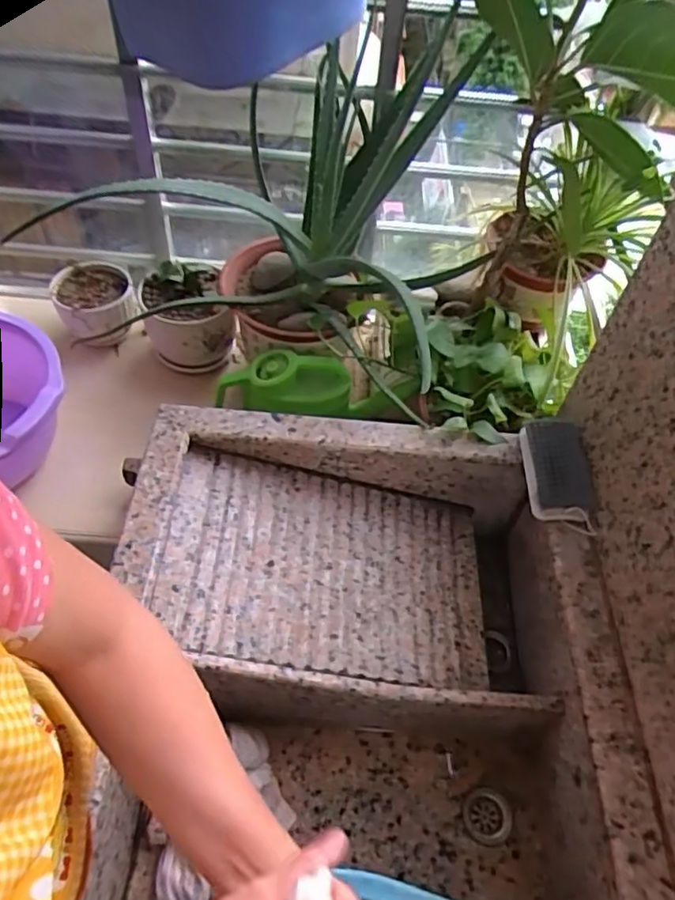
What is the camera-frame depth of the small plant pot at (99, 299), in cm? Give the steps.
Opposite edges: (52, 304), (138, 304)
Real span parallel to the image plane ~ 15.9 cm
Span in pixels = 138 - 52 = 86 px
Focal length ~ 620 px
Distance = focal length * real span / span in pixels = 620 * 15.9 / 86 = 114.6 cm
